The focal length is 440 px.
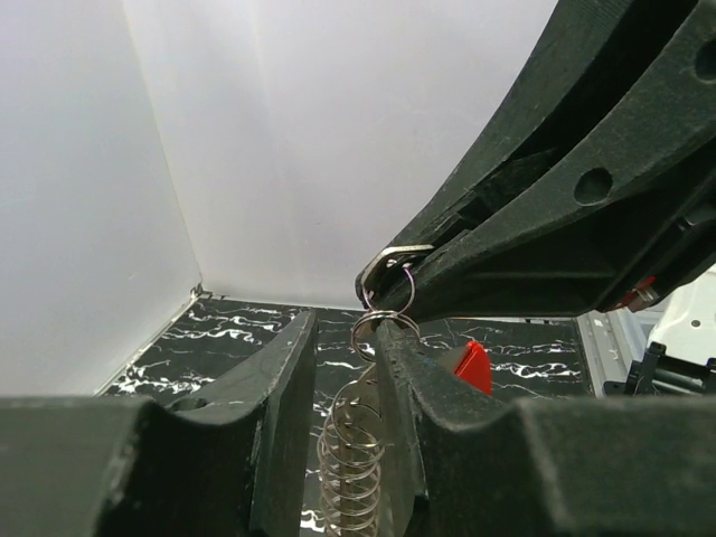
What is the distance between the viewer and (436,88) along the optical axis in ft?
2.038

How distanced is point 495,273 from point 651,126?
2.23 inches

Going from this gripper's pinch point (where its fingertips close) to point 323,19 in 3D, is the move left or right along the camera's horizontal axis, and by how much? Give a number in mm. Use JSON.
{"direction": "left", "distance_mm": 35}

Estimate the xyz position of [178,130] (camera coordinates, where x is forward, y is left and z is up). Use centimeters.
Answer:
(78.6, 30.9, 25.5)

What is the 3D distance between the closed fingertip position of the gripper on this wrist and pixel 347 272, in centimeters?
68.3

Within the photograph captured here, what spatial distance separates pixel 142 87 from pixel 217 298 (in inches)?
16.19

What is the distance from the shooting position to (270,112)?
28.12 inches

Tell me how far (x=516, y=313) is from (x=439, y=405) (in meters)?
0.091

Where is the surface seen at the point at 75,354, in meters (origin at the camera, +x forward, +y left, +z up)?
(0.672, 0.425, -0.128)

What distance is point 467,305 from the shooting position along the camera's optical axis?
152 mm

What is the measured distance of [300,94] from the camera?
26.91 inches

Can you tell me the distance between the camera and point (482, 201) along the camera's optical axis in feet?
0.439

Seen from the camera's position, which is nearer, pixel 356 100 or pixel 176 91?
pixel 356 100

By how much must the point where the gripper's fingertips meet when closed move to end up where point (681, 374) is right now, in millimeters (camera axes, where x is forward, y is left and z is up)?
(259, -315, -78)

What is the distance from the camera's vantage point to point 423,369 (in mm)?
94

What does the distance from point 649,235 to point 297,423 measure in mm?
108

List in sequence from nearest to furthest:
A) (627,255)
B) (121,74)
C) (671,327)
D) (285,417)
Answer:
(285,417), (627,255), (671,327), (121,74)

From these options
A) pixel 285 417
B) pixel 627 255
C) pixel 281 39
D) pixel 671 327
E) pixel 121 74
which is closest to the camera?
pixel 285 417

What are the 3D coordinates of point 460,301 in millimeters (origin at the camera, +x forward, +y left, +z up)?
(150, -38, -10)

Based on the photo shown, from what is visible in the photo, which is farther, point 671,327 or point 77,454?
point 671,327

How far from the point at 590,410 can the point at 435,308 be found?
11.4cm

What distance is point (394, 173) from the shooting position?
0.705m

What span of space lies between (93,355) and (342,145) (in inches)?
20.72

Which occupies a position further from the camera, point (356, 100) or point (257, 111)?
point (257, 111)

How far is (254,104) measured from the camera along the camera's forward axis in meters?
0.716

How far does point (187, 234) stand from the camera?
2.979ft

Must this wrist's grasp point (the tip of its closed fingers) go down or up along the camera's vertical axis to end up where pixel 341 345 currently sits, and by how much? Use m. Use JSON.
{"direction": "down", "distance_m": 0.103}
